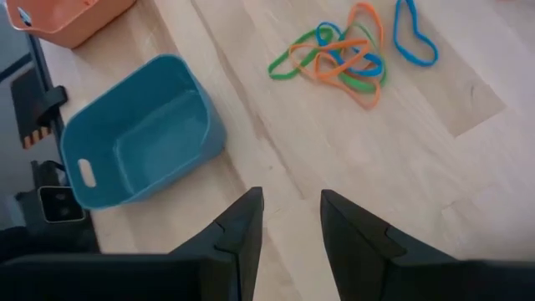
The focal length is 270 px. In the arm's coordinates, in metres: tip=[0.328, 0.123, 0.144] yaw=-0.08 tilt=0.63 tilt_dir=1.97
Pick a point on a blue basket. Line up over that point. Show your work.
Blue basket: pixel (137, 139)
Where the gripper would land: (331, 201)
Gap right in the picture ≈ -0.217 m
Gap up in the picture ≈ 0.071 m
Picture right, in the arm's axes = (cos(yaw), sin(yaw)) = (cos(-0.08), sin(-0.08)) = (0.997, -0.080)
Picture up, in the arm's axes = (-sin(yaw), cos(yaw)) = (0.080, 0.997)
Move = gap right × picture right + gap up × picture up = -0.217 × (0.997, -0.080) + 0.071 × (0.080, 0.997) = (-0.211, 0.088) m
Target = tip + move = (0.328, 0.123) + (-0.211, 0.088) = (0.117, 0.211) m
Distance to move = √((-0.211)² + 0.088²) = 0.229 m
Already lined up (within 0.02 m)? 0.229 ≥ 0.02, so no
